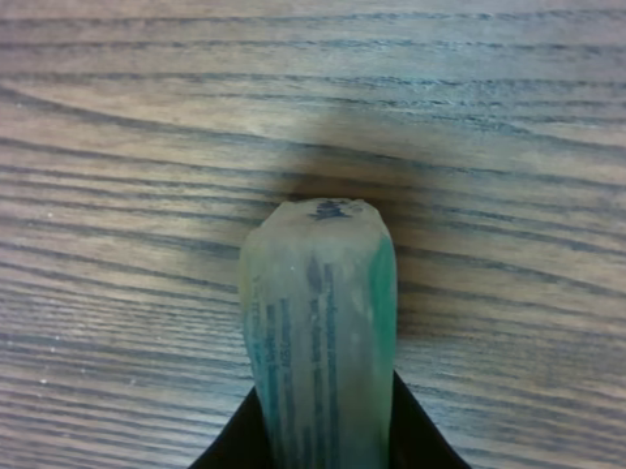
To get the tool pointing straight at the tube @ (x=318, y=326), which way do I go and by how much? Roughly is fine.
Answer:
0 centimeters to the left and 3 centimeters up
